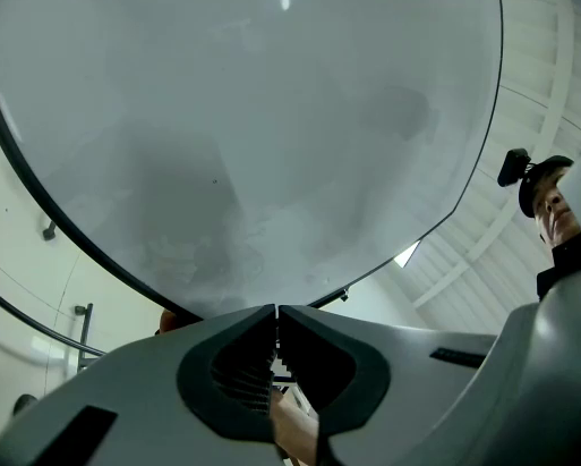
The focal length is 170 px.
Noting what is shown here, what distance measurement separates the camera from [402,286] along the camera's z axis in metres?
2.565

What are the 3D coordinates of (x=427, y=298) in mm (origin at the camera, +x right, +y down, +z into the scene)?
(1960, 972, 2043)

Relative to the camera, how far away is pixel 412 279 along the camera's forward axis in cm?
245.8

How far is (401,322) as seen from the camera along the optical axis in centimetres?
221.1

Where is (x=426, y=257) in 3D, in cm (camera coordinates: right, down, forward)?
(188.8, 37.7, 204.8)

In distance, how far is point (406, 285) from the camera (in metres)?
2.556

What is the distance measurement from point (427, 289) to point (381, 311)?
0.793 metres

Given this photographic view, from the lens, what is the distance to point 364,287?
266.5cm

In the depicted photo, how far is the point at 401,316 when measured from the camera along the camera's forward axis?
7.431 ft

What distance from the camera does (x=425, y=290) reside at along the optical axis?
2254 millimetres

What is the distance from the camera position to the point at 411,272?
95.78 inches

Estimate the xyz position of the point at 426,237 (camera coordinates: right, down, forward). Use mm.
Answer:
(1784, 89, 1936)

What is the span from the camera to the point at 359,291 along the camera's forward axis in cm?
263.6
